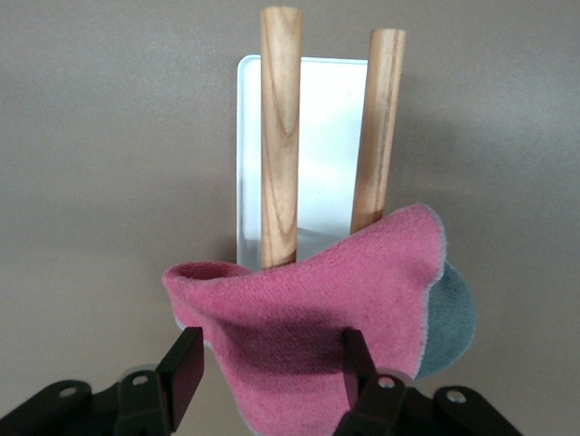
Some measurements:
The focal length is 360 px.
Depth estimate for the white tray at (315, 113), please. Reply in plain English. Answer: 258 mm or so.
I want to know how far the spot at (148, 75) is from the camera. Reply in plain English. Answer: The camera is 256 mm from the spot at (148, 75).
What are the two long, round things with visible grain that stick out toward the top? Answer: They look like two wooden handles or rods.
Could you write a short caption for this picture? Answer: A pink and grey-blue cloth lies over two wooden rods and a white tray in front of a pair of black gripper fingers.
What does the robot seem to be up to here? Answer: Handling or moving a cloth
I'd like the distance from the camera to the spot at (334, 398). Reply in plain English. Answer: Around 161 mm.
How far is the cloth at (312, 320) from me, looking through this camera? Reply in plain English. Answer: The camera is 147 mm from the cloth at (312, 320).
